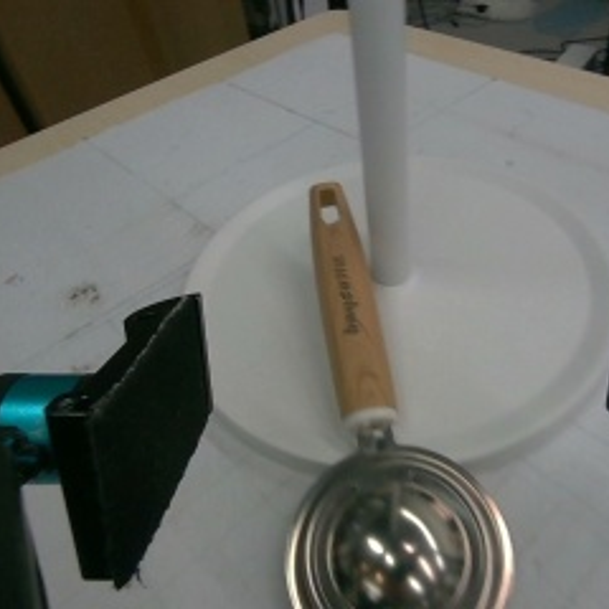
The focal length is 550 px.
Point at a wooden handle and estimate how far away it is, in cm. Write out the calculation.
Position in the image: (343, 285)
Opposite edges: (322, 309), (374, 299)
Size in pixels = sqrt((374 - 322)^2 + (309 - 299)^2) = 53 px
True size: about 2.2 cm
Distance = focal length * true size / size in pixels = 550 * 2.2 / 53 = 22.8 cm
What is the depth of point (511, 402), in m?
0.213
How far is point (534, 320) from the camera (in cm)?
24.1
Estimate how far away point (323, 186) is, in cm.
26.5
